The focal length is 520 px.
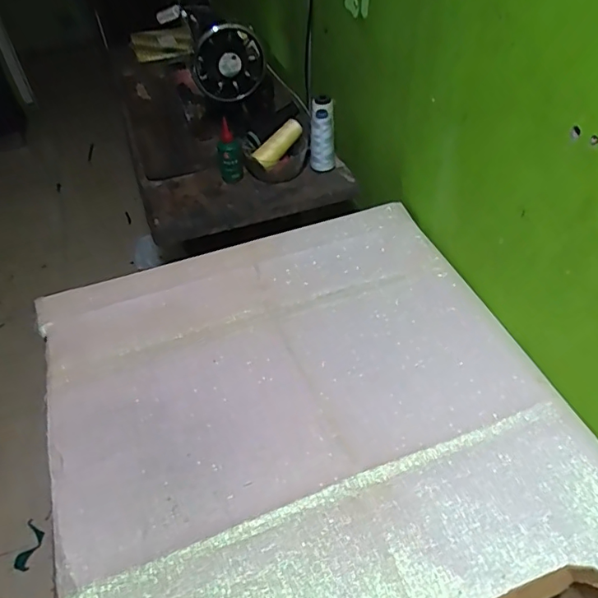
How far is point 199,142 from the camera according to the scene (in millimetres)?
1067

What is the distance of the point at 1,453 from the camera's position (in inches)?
58.00

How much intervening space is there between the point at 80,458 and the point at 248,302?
30.9 cm

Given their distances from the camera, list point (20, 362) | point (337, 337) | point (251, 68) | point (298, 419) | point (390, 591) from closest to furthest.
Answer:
point (390, 591), point (298, 419), point (337, 337), point (251, 68), point (20, 362)

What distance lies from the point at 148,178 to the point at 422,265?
1.853 ft

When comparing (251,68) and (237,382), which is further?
(251,68)

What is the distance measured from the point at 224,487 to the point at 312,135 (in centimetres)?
66.3

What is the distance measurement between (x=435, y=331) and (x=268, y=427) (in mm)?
271

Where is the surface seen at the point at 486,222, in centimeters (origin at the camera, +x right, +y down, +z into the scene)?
(25.6, -10.4, 70.6)

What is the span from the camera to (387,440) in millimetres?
610

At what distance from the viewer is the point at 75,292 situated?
80.4 centimetres

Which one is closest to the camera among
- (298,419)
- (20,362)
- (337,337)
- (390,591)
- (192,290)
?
(390,591)

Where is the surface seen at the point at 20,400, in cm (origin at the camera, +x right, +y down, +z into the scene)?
(-85.6, 31.1, 158.3)

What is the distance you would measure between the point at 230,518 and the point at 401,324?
345mm

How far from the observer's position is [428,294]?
77.6 centimetres

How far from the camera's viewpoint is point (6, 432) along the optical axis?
1.520 m

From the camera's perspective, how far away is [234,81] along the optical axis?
100.7 cm

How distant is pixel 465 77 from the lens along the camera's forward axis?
67.6cm

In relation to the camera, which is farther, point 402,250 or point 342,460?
point 402,250

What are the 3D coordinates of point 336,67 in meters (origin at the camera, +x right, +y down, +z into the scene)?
(0.082, -0.503, 1.119)

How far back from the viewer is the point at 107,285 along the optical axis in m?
0.796

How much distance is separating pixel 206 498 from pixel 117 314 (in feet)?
1.057

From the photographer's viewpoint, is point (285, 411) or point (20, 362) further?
point (20, 362)
